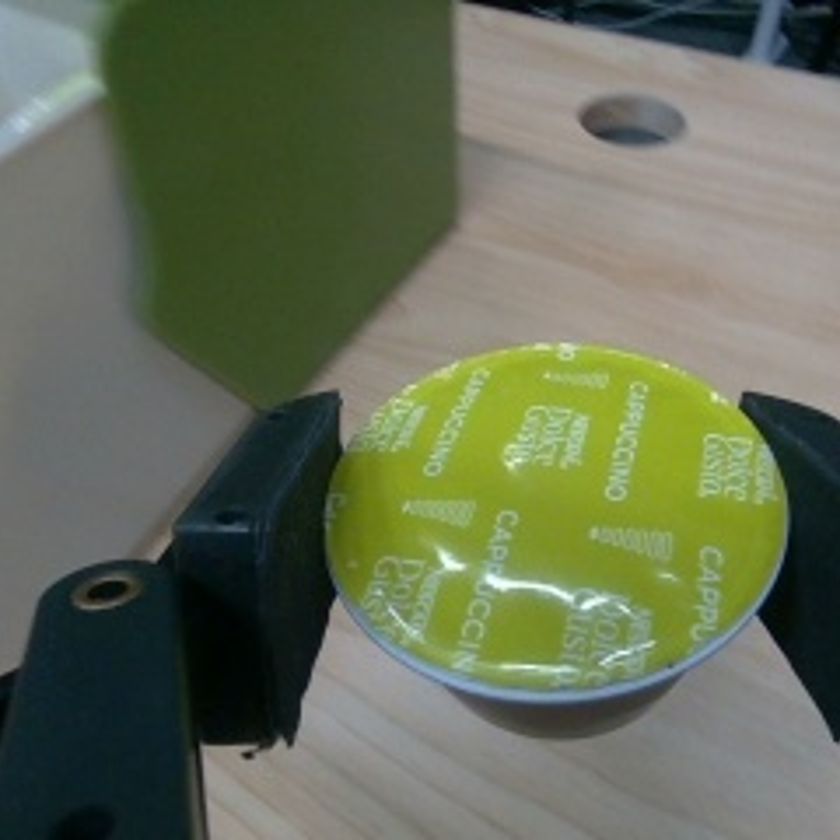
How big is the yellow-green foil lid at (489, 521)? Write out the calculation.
True size ≈ 4.7 cm
Edge pixels: (330, 521), (785, 521)
Apparent size = 785 - 330 = 455 px
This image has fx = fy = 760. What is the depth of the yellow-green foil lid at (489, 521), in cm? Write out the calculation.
Depth = focal length × true size / apparent size = 760 × 4.7 / 455 = 7.9 cm
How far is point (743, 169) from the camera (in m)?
0.33
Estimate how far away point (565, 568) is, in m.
0.07
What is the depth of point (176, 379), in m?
0.20
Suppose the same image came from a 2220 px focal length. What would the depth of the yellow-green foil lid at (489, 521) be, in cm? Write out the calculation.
Depth = focal length × true size / apparent size = 2220 × 4.7 / 455 = 22.9 cm
